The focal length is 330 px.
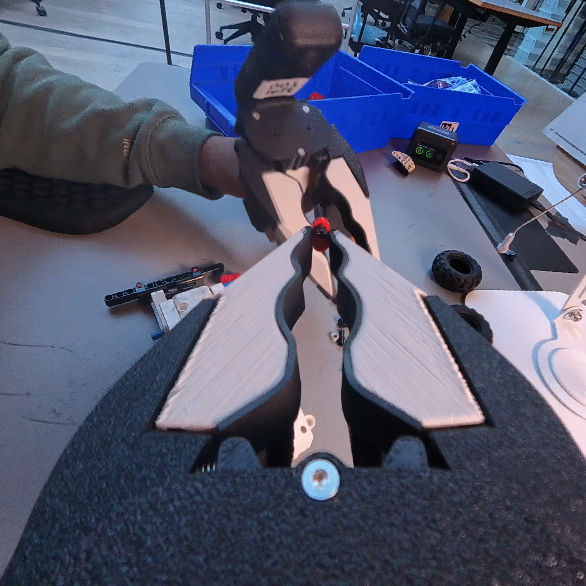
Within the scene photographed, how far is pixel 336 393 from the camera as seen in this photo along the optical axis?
0.915 feet

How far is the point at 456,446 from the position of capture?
2.36 inches

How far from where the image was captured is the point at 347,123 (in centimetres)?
47.6

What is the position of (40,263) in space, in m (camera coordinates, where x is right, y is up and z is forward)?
(-0.227, 0.029, 0.328)

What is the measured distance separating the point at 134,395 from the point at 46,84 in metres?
0.391

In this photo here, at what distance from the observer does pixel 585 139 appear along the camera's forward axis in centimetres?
24.8

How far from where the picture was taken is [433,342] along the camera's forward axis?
0.261ft

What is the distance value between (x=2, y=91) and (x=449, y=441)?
0.456 metres

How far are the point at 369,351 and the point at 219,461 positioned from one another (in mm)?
39

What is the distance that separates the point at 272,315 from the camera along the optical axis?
0.091m

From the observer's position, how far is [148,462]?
0.207 ft

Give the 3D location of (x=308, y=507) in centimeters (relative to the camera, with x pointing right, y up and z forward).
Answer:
(0.3, -3.2, 5.2)

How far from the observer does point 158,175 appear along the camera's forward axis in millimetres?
351

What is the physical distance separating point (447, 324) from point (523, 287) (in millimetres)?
390

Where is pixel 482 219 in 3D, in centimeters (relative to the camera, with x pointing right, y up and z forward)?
(29.3, 11.3, 47.1)

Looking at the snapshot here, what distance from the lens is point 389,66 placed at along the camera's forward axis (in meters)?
0.672

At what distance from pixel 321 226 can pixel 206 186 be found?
0.779ft

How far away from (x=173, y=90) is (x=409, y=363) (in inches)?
27.47
